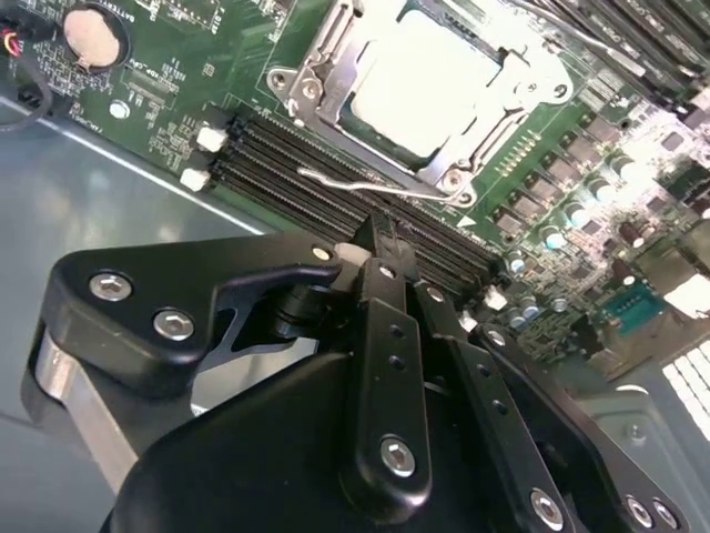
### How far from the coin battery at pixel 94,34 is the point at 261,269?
Roughly 132 mm

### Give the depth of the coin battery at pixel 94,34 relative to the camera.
Roughly 160 mm

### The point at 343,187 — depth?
Roughly 196 mm

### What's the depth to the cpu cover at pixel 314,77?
Roughly 166 mm

